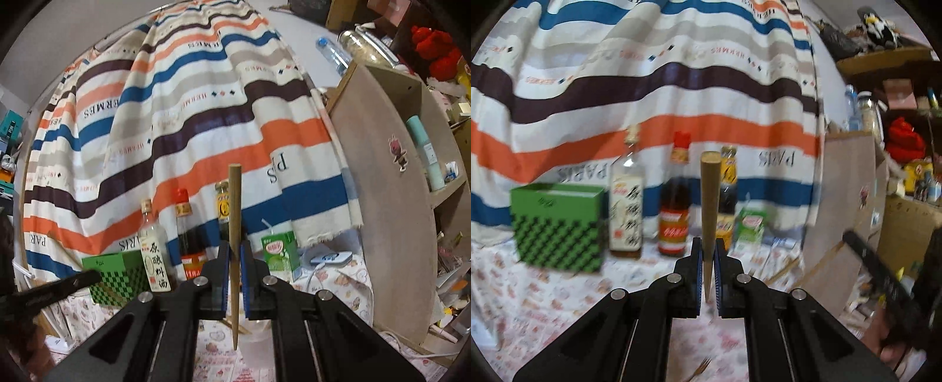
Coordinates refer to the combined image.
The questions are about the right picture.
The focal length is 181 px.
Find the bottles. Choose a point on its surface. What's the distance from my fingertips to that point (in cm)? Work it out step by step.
Where the fingertips would meet: pixel (704, 243), depth ~ 13.1 cm
Bottles: pixel (673, 199), depth ~ 34.6 cm
Ahead = object depth - fingertip depth = 34.6 - 13.1 = 21.5 cm
Right of the fingertips ~ -6.0 cm
Down from the fingertips ~ -2.8 cm
Distance = sqrt(ahead**2 + right**2 + down**2) = sqrt(21.5**2 + (-6.0)**2 + (-2.8)**2) = 22.5 cm
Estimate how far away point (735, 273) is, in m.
0.085
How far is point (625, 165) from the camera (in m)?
0.296
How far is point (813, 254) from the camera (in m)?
0.439
